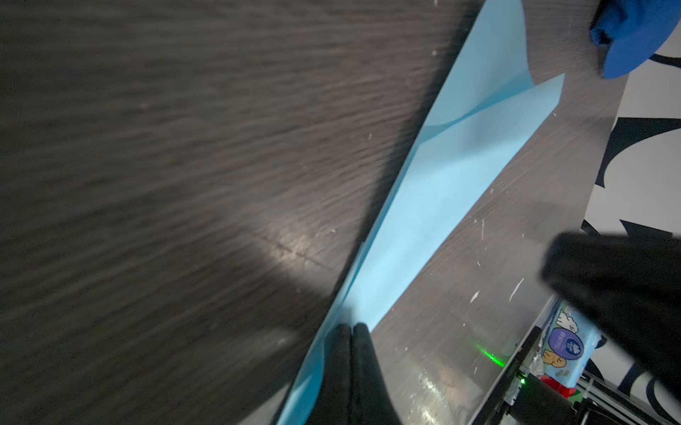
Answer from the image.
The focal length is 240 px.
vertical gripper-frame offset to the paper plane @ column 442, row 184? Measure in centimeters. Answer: 4.9 up
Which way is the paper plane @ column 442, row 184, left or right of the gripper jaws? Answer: right
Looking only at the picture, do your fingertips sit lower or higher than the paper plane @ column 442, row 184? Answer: lower
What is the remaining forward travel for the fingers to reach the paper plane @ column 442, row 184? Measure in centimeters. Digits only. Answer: 3.2
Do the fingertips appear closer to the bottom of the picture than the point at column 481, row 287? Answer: yes
